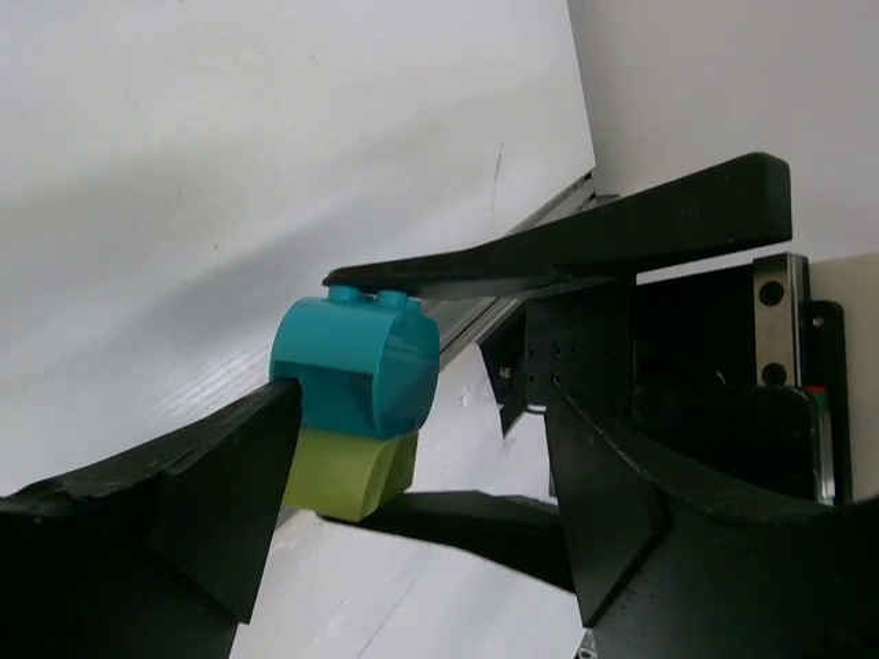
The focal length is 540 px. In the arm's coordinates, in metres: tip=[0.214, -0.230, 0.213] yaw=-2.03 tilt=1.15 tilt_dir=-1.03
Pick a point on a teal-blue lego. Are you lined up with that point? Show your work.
Teal-blue lego: pixel (355, 363)
Spot straight below the gripper: (399, 392)
Error right in the picture: about -0.016 m
Error up in the picture: about 0.009 m
Picture right, in the arm's axes = (cos(yaw), sin(yaw)) = (cos(-2.03), sin(-2.03)) = (-0.443, -0.896)
Picture up, in the arm's axes = (-sin(yaw), cos(yaw)) = (0.896, -0.443)
Move = error right * picture right + error up * picture up = -0.016 * (-0.443, -0.896) + 0.009 * (0.896, -0.443) = (0.015, 0.010) m
Goal = tip + move = (0.214, -0.230) + (0.015, 0.010) = (0.229, -0.220) m
Distance to move = sqrt(0.015^2 + 0.010^2) = 0.018 m
Lined up (within 0.02 m)? 0.018 < 0.02, so yes
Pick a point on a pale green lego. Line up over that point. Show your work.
Pale green lego: pixel (345, 471)
Spot straight below the gripper: (399, 392)
Error right in the picture: about -0.015 m
Error up in the picture: about -0.021 m
Picture right, in the arm's axes = (cos(yaw), sin(yaw)) = (cos(-2.03), sin(-2.03)) = (-0.443, -0.896)
Picture up, in the arm's axes = (-sin(yaw), cos(yaw)) = (0.896, -0.443)
Move = error right * picture right + error up * picture up = -0.015 * (-0.443, -0.896) + (-0.021) * (0.896, -0.443) = (-0.012, 0.023) m
Goal = tip + move = (0.214, -0.230) + (-0.012, 0.023) = (0.202, -0.207) m
Distance to move = sqrt((-0.012)^2 + 0.023^2) = 0.026 m
Lined up already (within 0.02 m)? 0.026 >= 0.02, so no
